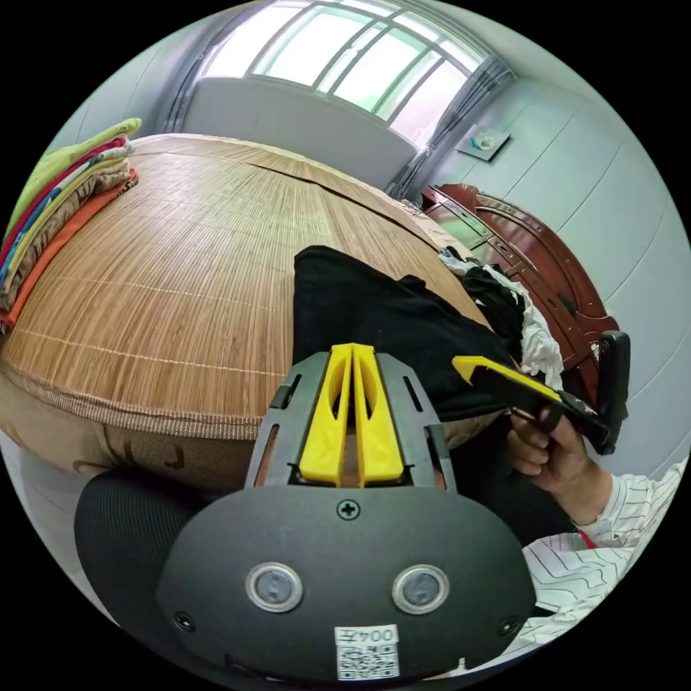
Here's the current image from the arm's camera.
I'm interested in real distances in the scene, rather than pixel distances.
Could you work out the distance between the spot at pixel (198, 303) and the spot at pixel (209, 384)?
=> 0.088 m
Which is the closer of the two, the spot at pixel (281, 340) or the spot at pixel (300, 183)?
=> the spot at pixel (281, 340)
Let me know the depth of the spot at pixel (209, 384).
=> 0.133 m
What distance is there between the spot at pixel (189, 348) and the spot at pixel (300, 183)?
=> 0.751 m
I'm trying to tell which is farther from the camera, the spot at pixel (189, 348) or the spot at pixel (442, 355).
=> the spot at pixel (442, 355)
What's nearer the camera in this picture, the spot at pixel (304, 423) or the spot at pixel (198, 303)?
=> the spot at pixel (304, 423)
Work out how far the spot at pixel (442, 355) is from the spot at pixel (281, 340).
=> 0.231 m
